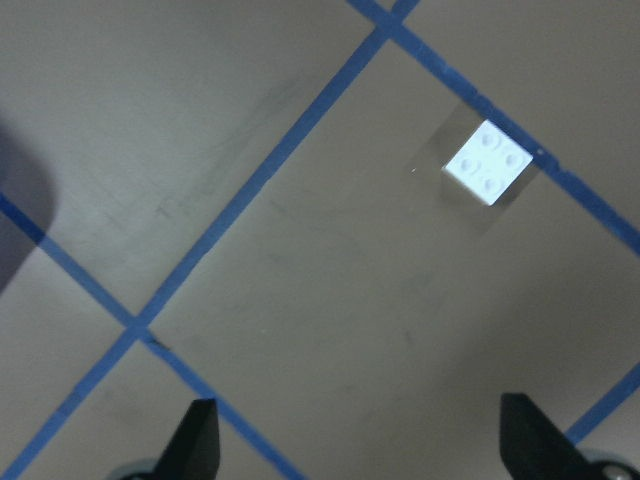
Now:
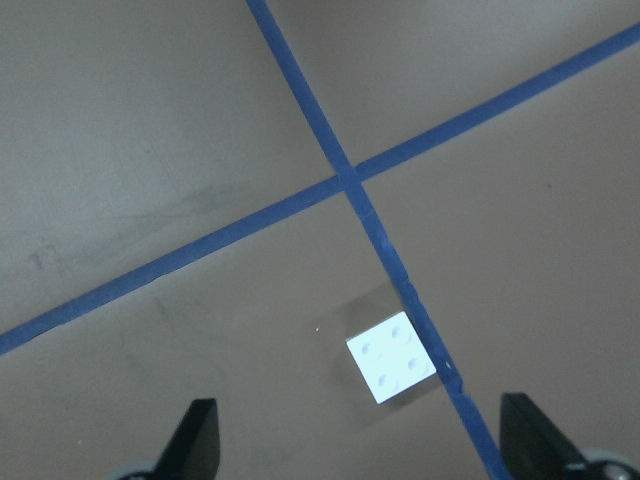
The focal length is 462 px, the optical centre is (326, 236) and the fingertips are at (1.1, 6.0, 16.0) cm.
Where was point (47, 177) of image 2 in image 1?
[137, 142]
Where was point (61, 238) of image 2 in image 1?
[173, 186]
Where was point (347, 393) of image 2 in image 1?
[459, 210]
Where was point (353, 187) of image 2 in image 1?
[396, 30]
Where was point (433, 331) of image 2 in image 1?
[516, 128]
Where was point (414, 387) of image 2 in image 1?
[517, 179]
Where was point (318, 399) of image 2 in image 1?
[438, 223]
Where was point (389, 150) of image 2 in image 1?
out of view
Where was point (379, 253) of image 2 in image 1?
[443, 80]
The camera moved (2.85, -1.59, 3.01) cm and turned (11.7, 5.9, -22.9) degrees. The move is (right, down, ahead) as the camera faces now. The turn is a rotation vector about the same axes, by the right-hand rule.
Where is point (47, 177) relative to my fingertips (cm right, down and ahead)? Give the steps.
Match in image 1: (137, 142)
Lens distortion: small
With the camera's turn undone = (137, 142) rotated by (-11.7, -5.9, 22.9) degrees = (123, 158)
Disparity in x = 123 − 47 = 76 px
Pixels from centre = 123 − 326 = -203 px
Depth = (focal length × move right − pixels from centre × move ahead) / disparity = (462 × 2.85 − (-203) × 3.01) / 76 = (1316.7 − (-611.03)) / 76 = 1927.73 / 76 = 25.4 cm
Right of the camera = (x − centre x) × depth / focal length = (47 − 326) × 25.4 / 462 = -15.3 cm
Down from the camera = (y − centre y) × depth / focal length = (177 − 236) × 25.4 / 462 = -3.2 cm
Offset = (right, down, depth) − fingertips = (-15.3, -3.2, 25.4) − (1.1, 6.0, 16.0) = (-16.4, -9.2, 9.4) cm
Between the fingers? no
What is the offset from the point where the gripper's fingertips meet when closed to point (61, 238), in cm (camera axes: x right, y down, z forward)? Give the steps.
Match in image 1: (173, 186)
Lens distortion: small
With the camera's turn undone = (173, 186) rotated by (-11.7, -5.9, 22.9) degrees = (136, 212)
Disparity in x = 136 − 61 = 75 px
Pixels from centre = 136 − 326 = -190 px
Depth = (focal length × move right − pixels from centre × move ahead) / disparity = (462 × 2.85 − (-190) × 3.01) / 75 = (1316.7 − (-571.9)) / 75 = 1888.6 / 75 = 25.2 cm
Right of the camera = (x − centre x) × depth / focal length = (61 − 326) × 25.2 / 462 = -14.5 cm
Down from the camera = (y − centre y) × depth / focal length = (238 − 236) × 25.2 / 462 = 0.1 cm
Offset = (right, down, depth) − fingertips = (-14.5, 0.1, 25.2) − (1.1, 6.0, 16.0) = (-15.6, -5.9, 9.2) cm
Between the fingers? no
